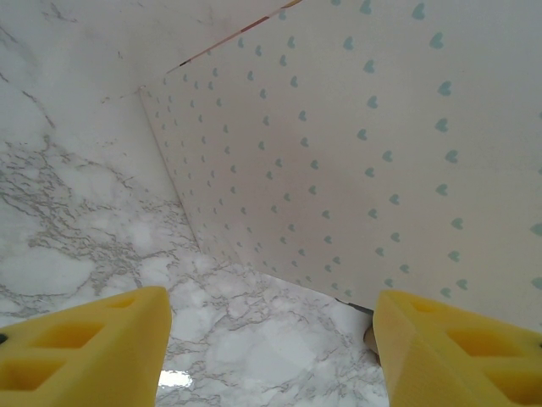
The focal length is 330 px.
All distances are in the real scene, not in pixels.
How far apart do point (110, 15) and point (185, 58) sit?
47 millimetres

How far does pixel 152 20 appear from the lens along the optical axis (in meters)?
0.20

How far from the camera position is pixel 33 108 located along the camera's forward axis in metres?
0.16

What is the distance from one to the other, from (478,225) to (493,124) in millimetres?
30

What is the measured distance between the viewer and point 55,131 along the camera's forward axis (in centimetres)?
16.6

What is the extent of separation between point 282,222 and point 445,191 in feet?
0.23

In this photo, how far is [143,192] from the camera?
0.20m

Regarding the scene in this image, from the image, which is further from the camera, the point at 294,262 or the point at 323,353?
the point at 323,353

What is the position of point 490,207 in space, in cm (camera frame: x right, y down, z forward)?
(5.9, 0.1, 8.7)

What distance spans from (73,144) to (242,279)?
5.63 inches

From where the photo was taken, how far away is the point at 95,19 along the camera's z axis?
177 millimetres

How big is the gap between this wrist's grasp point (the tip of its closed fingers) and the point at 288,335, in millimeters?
205

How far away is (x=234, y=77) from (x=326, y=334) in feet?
0.87

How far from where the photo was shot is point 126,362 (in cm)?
6.9

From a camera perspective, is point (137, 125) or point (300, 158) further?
point (137, 125)

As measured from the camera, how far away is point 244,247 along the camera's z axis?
0.18 metres

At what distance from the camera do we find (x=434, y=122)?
0.278ft

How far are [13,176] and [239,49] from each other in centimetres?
12.4

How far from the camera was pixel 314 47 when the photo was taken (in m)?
0.10

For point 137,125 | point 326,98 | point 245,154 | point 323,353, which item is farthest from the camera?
point 323,353

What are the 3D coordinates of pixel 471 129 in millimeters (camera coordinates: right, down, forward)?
(49, -18, 79)

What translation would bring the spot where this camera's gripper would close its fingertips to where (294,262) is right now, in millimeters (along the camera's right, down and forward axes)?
(10, -2, 57)

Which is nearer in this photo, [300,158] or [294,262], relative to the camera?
[300,158]

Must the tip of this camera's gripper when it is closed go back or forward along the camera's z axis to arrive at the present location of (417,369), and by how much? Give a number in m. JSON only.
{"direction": "back", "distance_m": 0.027}

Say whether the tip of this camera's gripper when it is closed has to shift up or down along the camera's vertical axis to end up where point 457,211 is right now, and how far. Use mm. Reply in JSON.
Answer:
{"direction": "up", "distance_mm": 27}

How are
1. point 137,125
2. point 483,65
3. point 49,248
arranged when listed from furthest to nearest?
1. point 137,125
2. point 49,248
3. point 483,65

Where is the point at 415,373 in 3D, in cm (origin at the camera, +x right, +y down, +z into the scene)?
(3.1, 3.6, 6.9)
